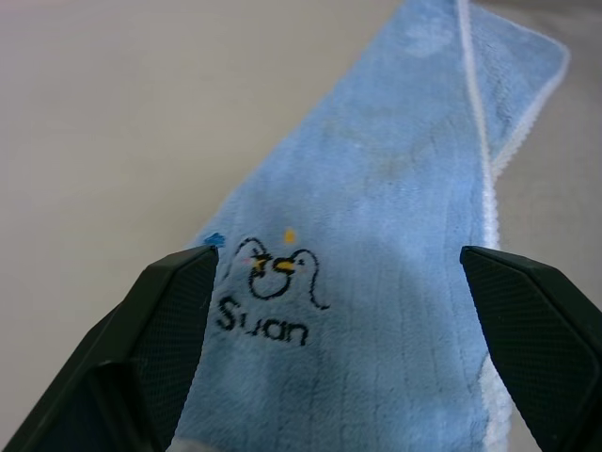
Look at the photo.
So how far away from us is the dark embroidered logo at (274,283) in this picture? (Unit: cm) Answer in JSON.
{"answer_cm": 15.5}

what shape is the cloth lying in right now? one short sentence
It's a long strip running diagonally, with a corner folded over at the far end.

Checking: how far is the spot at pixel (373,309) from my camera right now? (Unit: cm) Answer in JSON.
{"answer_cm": 15.6}

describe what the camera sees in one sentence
A light blue towel with white edging and an embroidered design lies on a plain pale surface, with two dark gripper fingers in the foreground.

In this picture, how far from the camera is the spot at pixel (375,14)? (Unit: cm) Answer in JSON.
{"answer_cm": 30.2}

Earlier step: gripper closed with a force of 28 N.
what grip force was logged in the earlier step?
28 N

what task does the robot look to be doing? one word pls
Folding

